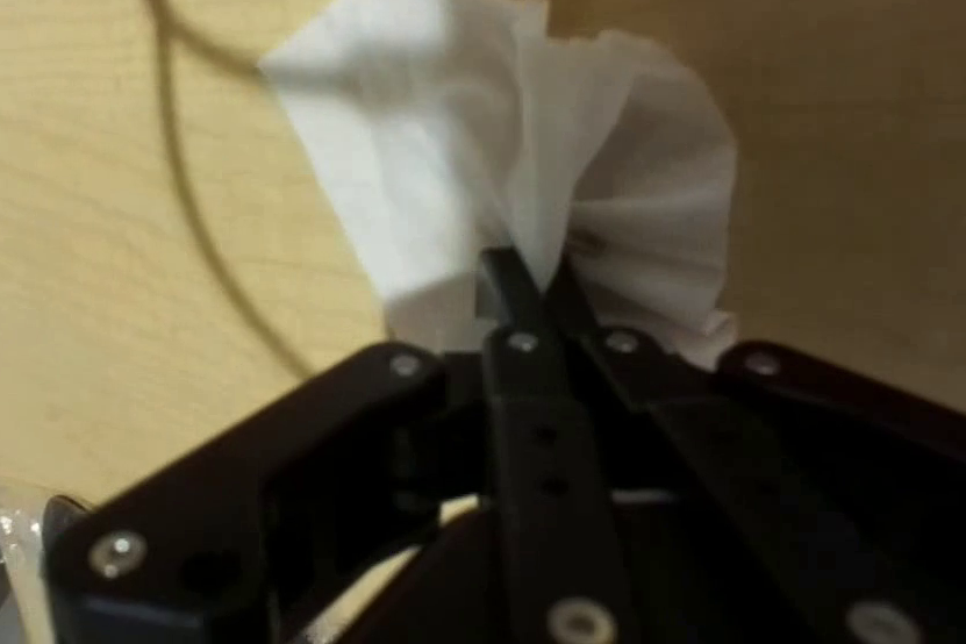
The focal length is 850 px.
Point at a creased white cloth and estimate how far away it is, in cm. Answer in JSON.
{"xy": [496, 136], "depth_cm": 15.4}
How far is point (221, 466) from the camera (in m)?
0.10
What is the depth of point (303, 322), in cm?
21.8
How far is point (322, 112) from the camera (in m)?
0.18
